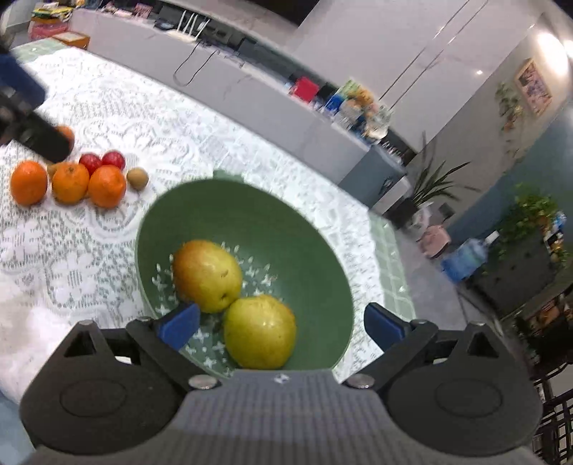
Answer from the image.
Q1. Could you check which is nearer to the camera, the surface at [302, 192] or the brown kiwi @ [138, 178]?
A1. the brown kiwi @ [138, 178]

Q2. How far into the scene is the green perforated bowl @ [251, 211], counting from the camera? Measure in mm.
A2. about 283 mm

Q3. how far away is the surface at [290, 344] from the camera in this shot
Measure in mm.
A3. about 215 mm

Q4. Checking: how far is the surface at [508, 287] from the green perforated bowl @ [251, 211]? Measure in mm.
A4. about 3128 mm

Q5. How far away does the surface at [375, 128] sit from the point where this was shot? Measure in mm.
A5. about 1590 mm

